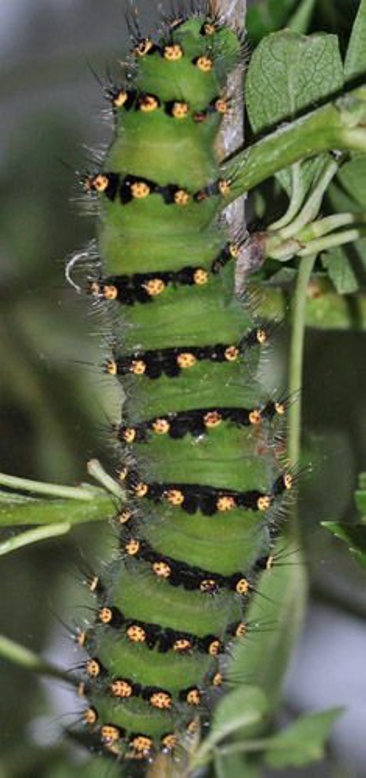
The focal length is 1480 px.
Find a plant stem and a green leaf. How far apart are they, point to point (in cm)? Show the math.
Plant stem: pixel (298, 363), depth ~ 12.9 cm
Green leaf: pixel (292, 91), depth ~ 11.6 cm
Gap in the image plane ~ 2.1 cm
Depth gap = 12.9 - 11.6 = 1.3 cm
Total distance = sqrt(gap in the image plane**2 + depth gap**2) = sqrt(2.1**2 + 1.3**2) = 2.5 cm
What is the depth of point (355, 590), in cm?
17.1
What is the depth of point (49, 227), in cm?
16.7
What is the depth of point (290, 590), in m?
0.149
